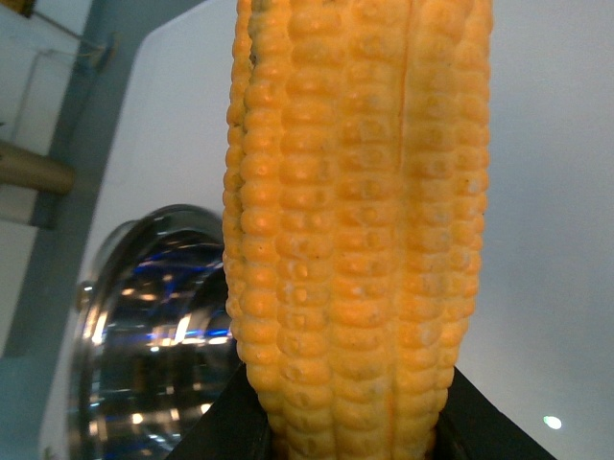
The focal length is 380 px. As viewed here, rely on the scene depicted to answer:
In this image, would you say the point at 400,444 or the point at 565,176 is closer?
the point at 400,444

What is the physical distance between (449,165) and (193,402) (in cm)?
38.7

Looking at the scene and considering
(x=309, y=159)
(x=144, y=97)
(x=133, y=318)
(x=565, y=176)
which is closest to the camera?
(x=309, y=159)

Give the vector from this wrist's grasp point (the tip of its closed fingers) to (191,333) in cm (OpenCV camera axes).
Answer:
(-12.4, 7.7, 28.1)

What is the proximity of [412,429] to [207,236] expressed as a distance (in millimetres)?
242

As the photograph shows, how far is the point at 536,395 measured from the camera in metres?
0.245

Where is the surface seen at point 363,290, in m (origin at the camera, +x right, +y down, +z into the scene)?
(0.009, 0.009, 0.060)

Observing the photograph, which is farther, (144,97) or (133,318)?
(144,97)

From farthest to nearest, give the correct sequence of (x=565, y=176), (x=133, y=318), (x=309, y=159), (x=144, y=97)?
(x=144, y=97) > (x=133, y=318) > (x=565, y=176) > (x=309, y=159)

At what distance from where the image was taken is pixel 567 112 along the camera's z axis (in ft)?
0.902

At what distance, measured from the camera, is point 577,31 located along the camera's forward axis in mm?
284

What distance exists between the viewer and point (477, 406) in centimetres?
6.5

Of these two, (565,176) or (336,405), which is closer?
(336,405)

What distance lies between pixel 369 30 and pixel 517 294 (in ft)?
0.851

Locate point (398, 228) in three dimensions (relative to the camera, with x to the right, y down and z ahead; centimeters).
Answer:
(1.5, -0.1, 6.1)

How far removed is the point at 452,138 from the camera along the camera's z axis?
6.2cm

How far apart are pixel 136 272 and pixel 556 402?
0.356 m

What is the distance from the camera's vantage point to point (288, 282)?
0.202 ft

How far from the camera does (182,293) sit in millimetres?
376

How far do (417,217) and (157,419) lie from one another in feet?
1.309

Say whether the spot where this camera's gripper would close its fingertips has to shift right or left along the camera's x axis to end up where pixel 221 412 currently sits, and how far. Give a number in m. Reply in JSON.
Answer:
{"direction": "left", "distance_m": 0.022}

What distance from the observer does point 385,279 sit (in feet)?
0.200

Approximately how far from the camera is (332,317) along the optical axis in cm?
6.1

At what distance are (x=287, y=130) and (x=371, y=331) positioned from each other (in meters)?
0.035

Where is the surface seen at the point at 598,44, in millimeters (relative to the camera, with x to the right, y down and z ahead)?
(210, -137, 274)

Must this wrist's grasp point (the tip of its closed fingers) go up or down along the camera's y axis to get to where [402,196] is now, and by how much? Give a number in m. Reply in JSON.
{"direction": "up", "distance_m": 0.028}

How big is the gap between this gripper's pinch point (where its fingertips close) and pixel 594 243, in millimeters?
232
